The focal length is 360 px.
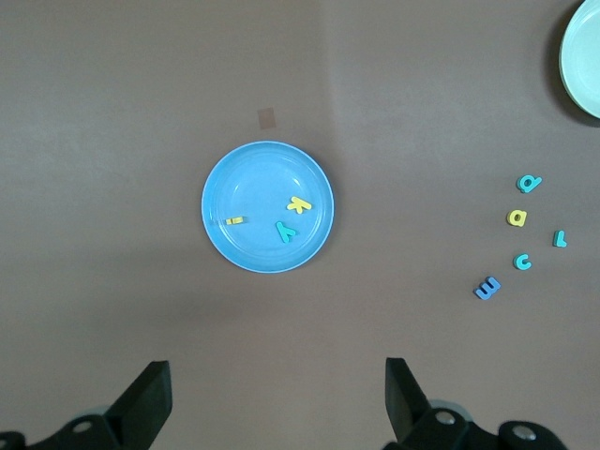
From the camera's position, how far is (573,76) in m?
0.530

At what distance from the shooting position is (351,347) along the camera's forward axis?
596 mm

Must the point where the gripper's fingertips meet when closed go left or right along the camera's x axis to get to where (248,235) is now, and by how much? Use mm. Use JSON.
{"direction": "left", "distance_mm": 74}

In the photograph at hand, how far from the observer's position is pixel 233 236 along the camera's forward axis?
0.563m

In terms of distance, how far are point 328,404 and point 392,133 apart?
45.4cm

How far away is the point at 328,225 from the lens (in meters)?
0.549

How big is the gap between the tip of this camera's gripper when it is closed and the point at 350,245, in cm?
42.1

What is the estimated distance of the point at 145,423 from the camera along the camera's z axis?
12.6cm

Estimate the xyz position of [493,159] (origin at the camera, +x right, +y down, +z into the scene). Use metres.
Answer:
(0.295, -0.107, 0.559)

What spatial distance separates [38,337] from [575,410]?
905 millimetres

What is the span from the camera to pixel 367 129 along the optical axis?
551mm

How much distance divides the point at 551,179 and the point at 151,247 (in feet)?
2.090

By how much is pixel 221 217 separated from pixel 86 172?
22.0cm

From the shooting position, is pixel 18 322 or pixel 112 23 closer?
pixel 112 23

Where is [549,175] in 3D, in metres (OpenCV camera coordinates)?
(0.385, -0.083, 0.562)

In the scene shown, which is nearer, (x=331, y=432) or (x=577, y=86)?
(x=577, y=86)

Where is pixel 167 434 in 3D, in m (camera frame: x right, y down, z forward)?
(-0.232, 0.351, 0.615)

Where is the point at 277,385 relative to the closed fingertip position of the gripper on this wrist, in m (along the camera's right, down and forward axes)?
(-0.031, 0.199, 0.440)

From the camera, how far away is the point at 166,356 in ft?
1.955

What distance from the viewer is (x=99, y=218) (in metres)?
0.565

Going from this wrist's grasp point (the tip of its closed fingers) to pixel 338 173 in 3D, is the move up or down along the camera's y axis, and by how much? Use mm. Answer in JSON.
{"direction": "up", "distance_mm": 147}

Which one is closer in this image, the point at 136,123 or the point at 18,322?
the point at 136,123

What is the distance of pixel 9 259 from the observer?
57.2 cm

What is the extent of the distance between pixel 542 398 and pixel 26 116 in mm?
943

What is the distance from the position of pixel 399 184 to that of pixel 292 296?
244mm
